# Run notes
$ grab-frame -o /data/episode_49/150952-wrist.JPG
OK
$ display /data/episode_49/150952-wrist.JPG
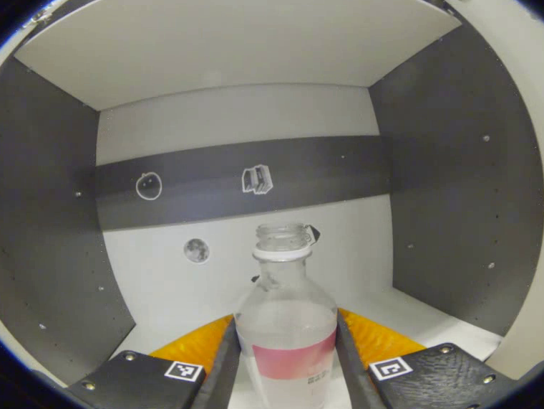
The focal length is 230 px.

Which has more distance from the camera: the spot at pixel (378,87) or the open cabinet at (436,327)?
Of the two, the open cabinet at (436,327) and the spot at pixel (378,87), the farther is the spot at pixel (378,87).
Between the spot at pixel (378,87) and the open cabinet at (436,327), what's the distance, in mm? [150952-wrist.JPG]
The Euclidean distance from the spot at pixel (378,87) to the open cabinet at (436,327) measures 454 millimeters.
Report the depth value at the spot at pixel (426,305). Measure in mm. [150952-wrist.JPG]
The camera sees the spot at pixel (426,305) at a depth of 283 millimeters.
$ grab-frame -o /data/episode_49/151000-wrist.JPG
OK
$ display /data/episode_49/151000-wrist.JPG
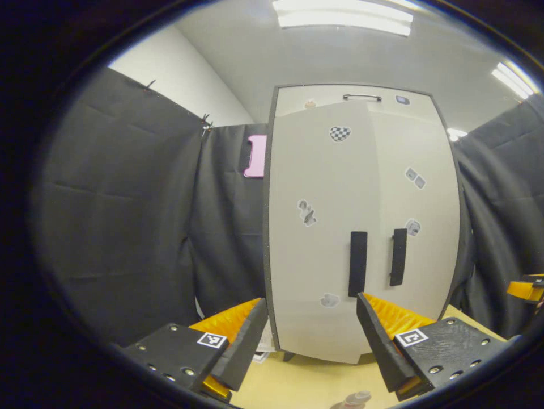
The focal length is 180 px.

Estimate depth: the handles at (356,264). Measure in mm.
Judging by eye, the handles at (356,264) are 334 millimeters from the camera.
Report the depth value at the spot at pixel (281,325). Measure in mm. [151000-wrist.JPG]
The estimated depth of the spot at pixel (281,325) from the camera is 404 millimeters.
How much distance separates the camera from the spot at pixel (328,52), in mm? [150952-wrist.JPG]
In camera coordinates, the spot at pixel (328,52) has a depth of 242 millimeters.
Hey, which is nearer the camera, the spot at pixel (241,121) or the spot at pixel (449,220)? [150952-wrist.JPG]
The nearer to the camera, of the spot at pixel (241,121) and the spot at pixel (449,220), is the spot at pixel (449,220).
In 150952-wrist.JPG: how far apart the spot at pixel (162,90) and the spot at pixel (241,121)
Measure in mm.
The segment joining the spot at pixel (162,90) and the spot at pixel (241,121) has a length of 146 millimeters.
